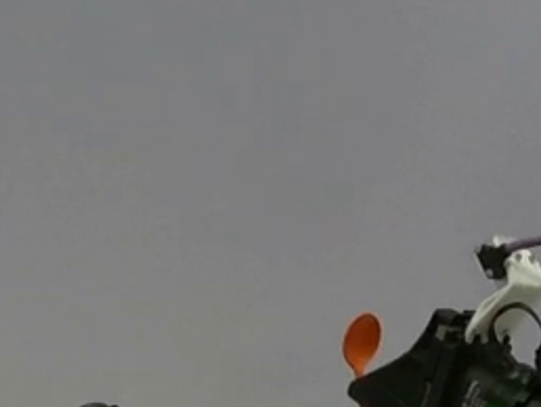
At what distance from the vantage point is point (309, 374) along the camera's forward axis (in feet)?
2.608

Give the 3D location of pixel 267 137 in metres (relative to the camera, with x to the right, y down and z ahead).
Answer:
(-0.001, -0.055, 0.728)

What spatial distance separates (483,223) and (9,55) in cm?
46.7

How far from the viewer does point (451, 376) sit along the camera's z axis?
0.531m

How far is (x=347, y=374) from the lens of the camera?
811 mm

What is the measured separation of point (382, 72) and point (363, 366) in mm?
278

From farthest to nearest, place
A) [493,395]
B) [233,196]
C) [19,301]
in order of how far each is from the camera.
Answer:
[233,196]
[19,301]
[493,395]

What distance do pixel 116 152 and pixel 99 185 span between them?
0.097 feet

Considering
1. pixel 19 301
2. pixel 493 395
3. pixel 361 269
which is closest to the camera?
pixel 493 395

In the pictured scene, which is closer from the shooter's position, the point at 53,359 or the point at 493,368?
the point at 493,368

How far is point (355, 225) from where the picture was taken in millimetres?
781

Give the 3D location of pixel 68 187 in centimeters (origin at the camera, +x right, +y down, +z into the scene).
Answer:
(-15.4, -0.9, 67.1)

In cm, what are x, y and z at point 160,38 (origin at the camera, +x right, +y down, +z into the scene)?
(-8.2, -12.4, 67.5)

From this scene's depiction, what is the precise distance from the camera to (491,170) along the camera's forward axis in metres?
0.832

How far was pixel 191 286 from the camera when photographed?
2.388 ft

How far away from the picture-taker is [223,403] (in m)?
0.764

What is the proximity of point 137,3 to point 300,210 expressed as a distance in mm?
218

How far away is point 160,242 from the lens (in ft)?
2.325

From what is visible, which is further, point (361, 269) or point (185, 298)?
point (361, 269)

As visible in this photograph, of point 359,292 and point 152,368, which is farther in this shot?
point 359,292

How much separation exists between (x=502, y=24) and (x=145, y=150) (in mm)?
364

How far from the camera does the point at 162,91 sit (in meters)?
0.684

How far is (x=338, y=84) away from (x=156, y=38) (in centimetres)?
16.4
